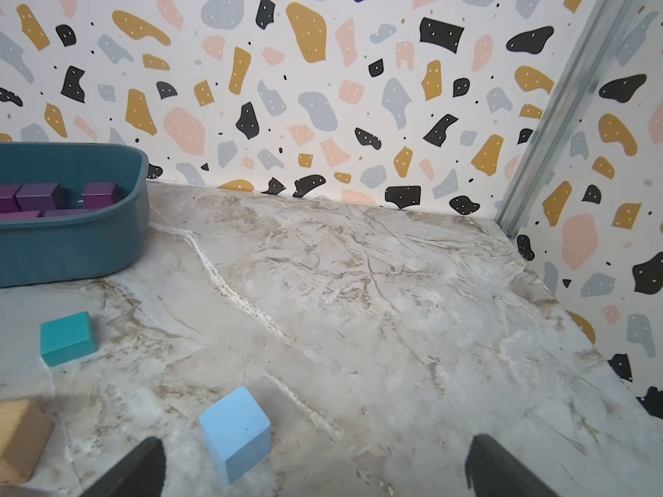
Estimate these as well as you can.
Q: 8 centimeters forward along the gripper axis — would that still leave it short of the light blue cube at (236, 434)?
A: no
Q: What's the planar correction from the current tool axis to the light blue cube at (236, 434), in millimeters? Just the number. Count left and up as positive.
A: [44, -56]
